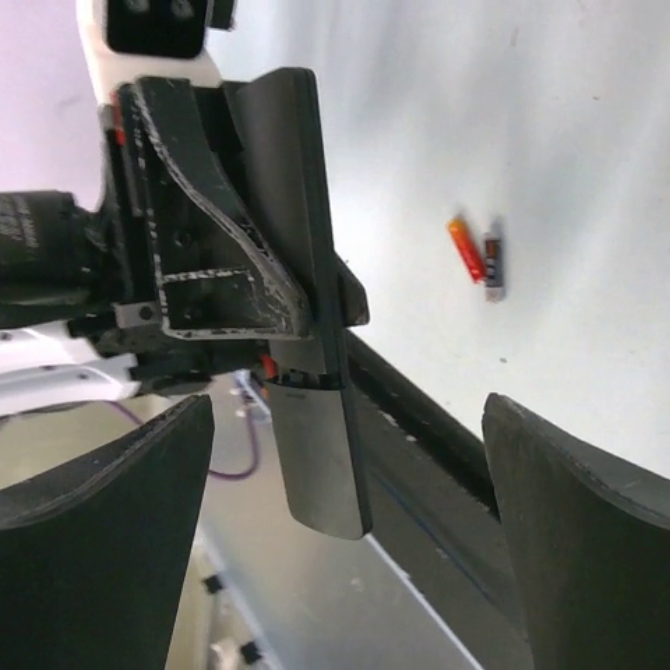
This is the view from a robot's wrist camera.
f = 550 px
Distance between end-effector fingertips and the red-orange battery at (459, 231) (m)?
My estimate: 0.22m.

